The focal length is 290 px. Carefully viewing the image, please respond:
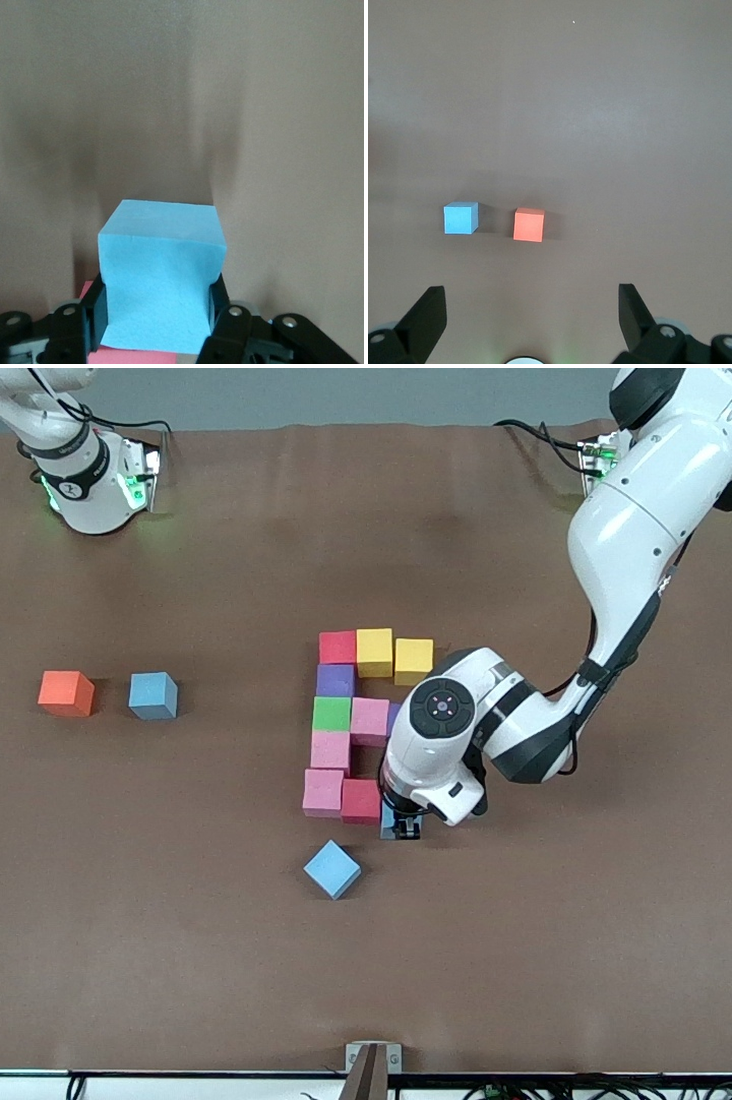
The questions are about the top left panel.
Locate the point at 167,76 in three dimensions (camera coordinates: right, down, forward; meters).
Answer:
(-0.009, -0.061, 0.171)

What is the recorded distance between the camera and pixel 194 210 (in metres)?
0.17

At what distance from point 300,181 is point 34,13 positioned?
186 millimetres

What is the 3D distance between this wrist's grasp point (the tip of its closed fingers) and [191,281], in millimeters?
36

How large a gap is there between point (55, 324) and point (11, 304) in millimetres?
123

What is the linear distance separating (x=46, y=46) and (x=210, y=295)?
158 millimetres

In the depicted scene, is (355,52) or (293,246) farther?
(293,246)

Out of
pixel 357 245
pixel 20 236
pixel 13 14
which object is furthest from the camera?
pixel 357 245

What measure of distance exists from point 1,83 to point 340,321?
284 mm

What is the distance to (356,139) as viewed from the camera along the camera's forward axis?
189 mm

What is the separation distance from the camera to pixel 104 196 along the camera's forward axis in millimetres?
185

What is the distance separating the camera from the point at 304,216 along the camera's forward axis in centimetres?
20.0

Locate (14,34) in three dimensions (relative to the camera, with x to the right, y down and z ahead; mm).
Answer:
(-91, -81, 159)

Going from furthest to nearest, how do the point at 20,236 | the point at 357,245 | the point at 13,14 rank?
1. the point at 357,245
2. the point at 20,236
3. the point at 13,14

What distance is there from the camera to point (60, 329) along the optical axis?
100mm

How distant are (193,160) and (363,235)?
13.4 cm

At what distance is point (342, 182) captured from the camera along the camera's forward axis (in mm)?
196

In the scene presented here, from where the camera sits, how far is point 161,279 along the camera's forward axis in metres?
0.14

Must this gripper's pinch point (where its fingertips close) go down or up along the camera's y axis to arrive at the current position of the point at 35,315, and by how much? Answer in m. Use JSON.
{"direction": "down", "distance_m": 0.030}

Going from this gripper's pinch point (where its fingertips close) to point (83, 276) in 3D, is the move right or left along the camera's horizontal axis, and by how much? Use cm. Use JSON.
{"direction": "left", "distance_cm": 5.5}

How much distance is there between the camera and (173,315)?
0.14 meters

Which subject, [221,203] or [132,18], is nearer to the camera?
[132,18]

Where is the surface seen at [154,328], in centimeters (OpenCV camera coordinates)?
(-1.4, 7.3, 14.4)

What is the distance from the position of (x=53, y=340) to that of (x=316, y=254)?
0.591 feet

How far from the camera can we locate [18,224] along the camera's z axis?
186mm

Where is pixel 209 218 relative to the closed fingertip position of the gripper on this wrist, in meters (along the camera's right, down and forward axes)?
(0.028, -0.043, 0.003)

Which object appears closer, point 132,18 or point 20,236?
point 132,18
